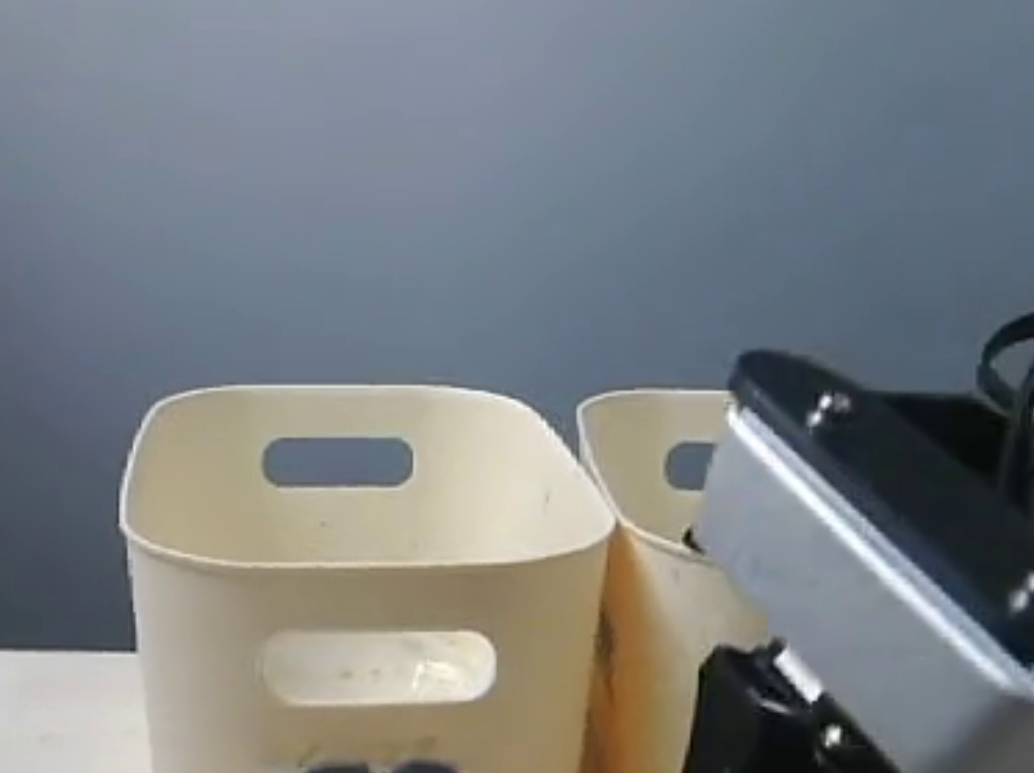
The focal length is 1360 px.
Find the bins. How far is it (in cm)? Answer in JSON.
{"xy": [370, 541], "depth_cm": 64.6}
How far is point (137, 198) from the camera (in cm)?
90.8
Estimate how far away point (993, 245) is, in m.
0.88
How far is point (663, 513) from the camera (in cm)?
64.9
